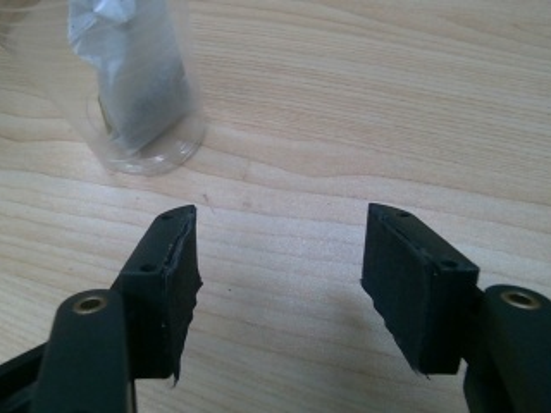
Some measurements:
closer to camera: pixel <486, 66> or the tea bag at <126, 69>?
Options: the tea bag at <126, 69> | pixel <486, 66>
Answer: the tea bag at <126, 69>
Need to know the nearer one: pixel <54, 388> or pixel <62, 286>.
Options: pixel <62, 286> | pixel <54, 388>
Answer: pixel <54, 388>
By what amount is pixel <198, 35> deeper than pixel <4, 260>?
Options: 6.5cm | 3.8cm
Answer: 6.5cm
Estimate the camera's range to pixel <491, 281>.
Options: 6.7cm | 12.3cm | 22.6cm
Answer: 12.3cm
